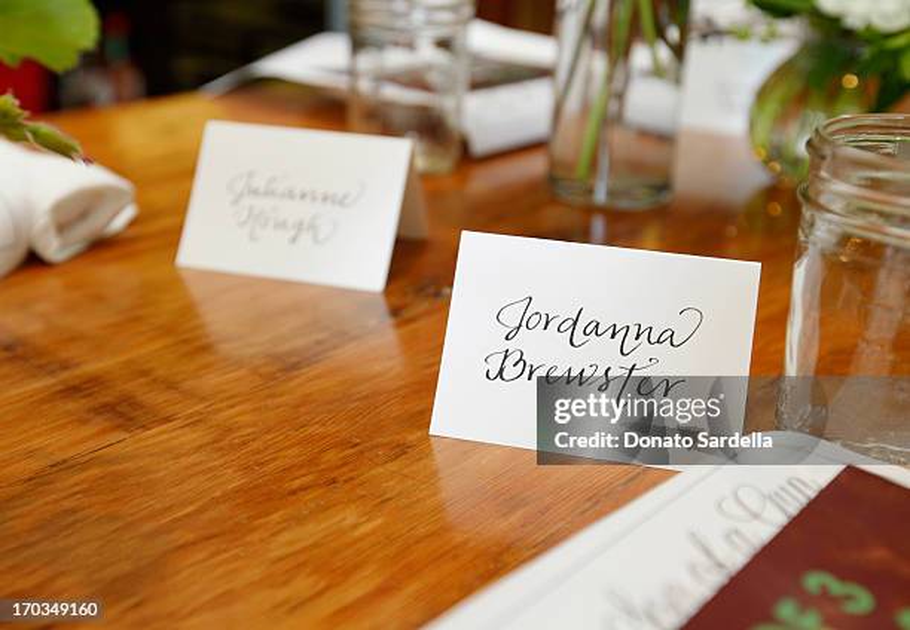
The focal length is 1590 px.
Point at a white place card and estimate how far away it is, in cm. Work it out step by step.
Pixel: (582, 327)
Edge pixels: (442, 357), (757, 291)
Size in pixels = sqrt((757 - 442)^2 + (357 - 291)^2) = 322 px
Real size ≈ 9.0 cm
Depth = focal length * real size / size in pixels = 1590 * 9.0 / 322 = 44.4 cm
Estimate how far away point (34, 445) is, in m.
0.442
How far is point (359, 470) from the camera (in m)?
0.430
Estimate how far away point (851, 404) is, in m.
0.443
